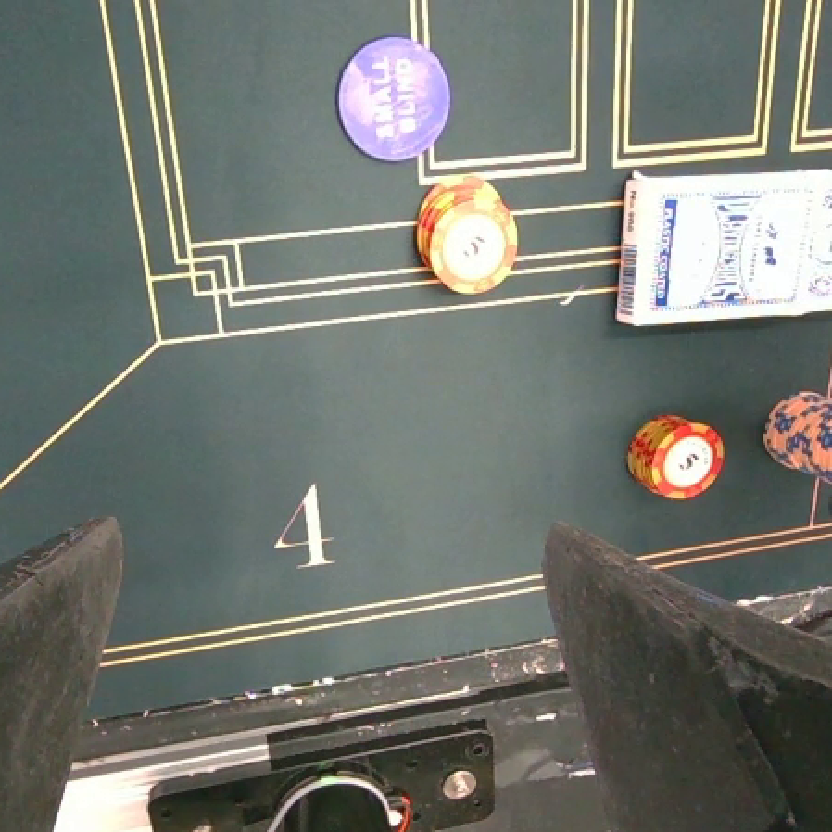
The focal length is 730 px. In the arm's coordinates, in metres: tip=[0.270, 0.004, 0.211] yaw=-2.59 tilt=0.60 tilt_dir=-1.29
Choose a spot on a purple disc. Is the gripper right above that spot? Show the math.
Purple disc: at (393, 91)
Where the gripper would land: (256, 367)
Gap right in the picture ≈ 0.059 m
Gap up in the picture ≈ 0.117 m
Picture right, in the arm's axes = (cos(yaw), sin(yaw)) = (cos(-2.59), sin(-2.59)) = (-0.852, -0.524)
Picture up, in the arm's axes = (-sin(yaw), cos(yaw)) = (0.524, -0.852)
Move = gap right × picture right + gap up × picture up = 0.059 × (-0.852, -0.524) + 0.117 × (0.524, -0.852) = (0.011, -0.131) m
New position = tip + move = (0.270, 0.004) + (0.011, -0.131) = (0.281, -0.127) m
Distance to move = √(0.011² + (-0.131)²) = 0.131 m
Lined up (within 0.02 m)? 0.131 ≥ 0.02, so no
